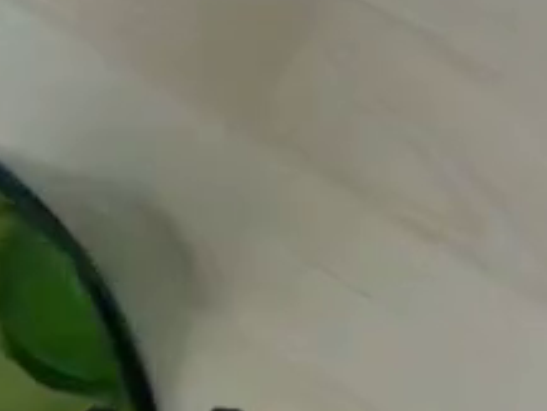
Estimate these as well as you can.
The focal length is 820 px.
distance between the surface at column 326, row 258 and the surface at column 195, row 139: 0.053 m
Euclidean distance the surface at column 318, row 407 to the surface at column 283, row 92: 0.095 m
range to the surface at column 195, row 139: 0.255 m
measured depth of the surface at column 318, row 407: 0.254 m
